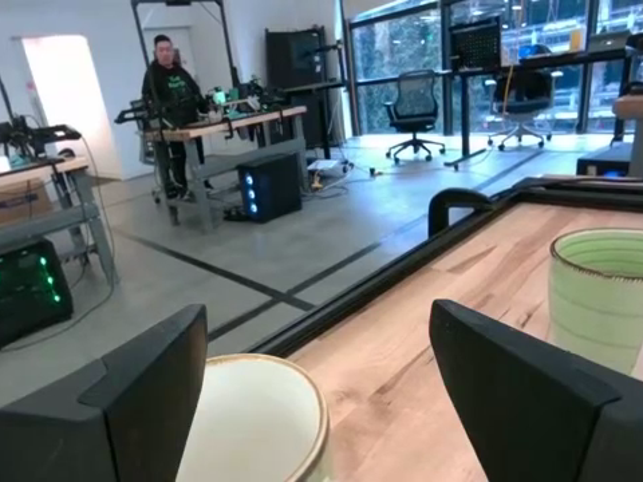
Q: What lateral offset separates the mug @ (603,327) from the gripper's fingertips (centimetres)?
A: right 21 cm
